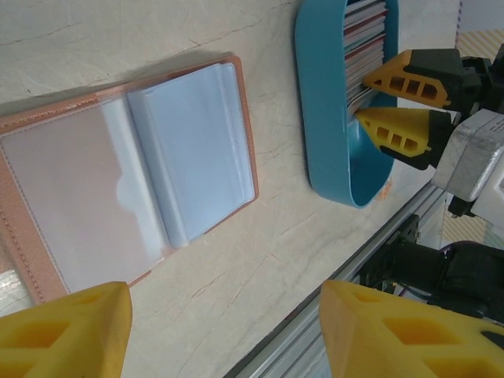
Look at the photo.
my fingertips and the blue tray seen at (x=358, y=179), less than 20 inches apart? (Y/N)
Y
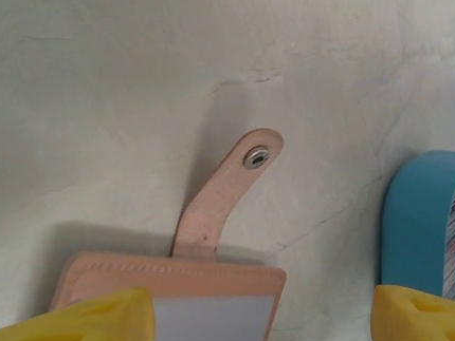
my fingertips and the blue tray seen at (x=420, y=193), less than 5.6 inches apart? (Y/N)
N
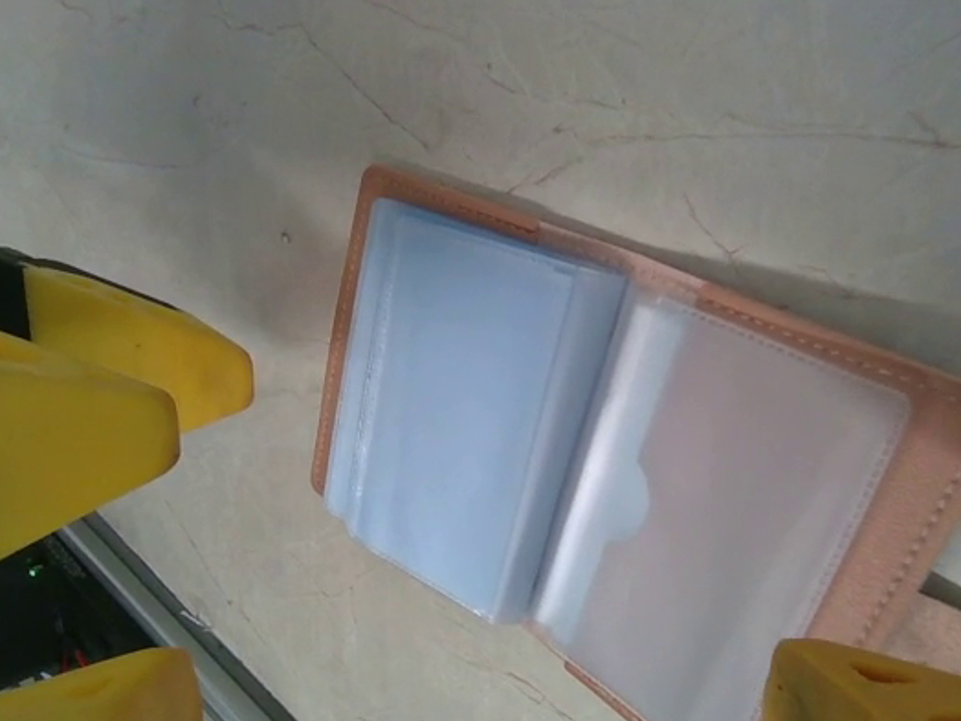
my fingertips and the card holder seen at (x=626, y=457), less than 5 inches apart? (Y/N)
Y
